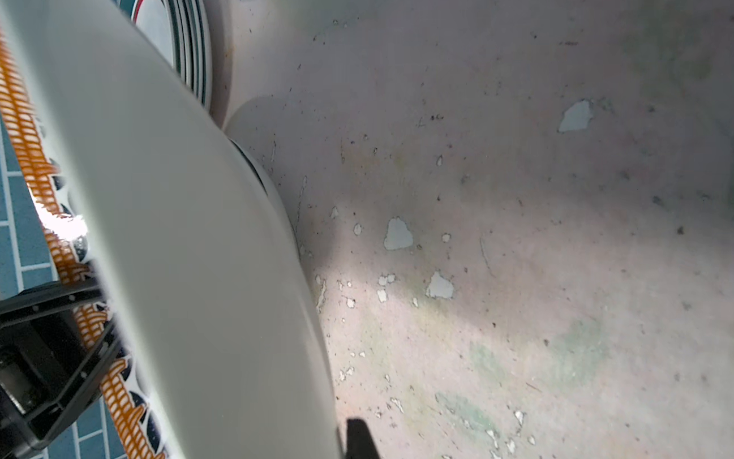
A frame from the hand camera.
Q1. From where the camera is, is pixel (x=121, y=352) the more distant one compared to pixel (x=589, y=260)?
A1. yep

Q2. Compute the depth of pixel (x=411, y=386) in camera coordinates. Answer in centimetres. Answer in a sentence.
A2. The scene depth at pixel (x=411, y=386) is 22.9 cm.

Q3. What is the true 3D distance from pixel (x=9, y=321) to pixel (x=634, y=229)? Answer in centimetres. Answer in a sentence.
A3. Going straight from pixel (x=9, y=321) to pixel (x=634, y=229) covers 25.7 cm.

Q4. which is nearer, pixel (x=316, y=117) or pixel (x=634, y=229)
Answer in a sentence.
A4. When pixel (x=316, y=117) and pixel (x=634, y=229) are compared by distance to the camera, the closer is pixel (x=634, y=229).

Q5. What's the camera depth reading for pixel (x=534, y=34)? Answer in centimetres. Answer in a sentence.
A5. The camera sees pixel (x=534, y=34) at a depth of 15.9 cm.

Q6. Distance of pixel (x=9, y=321) from camera < 11 cm?
A6. nope

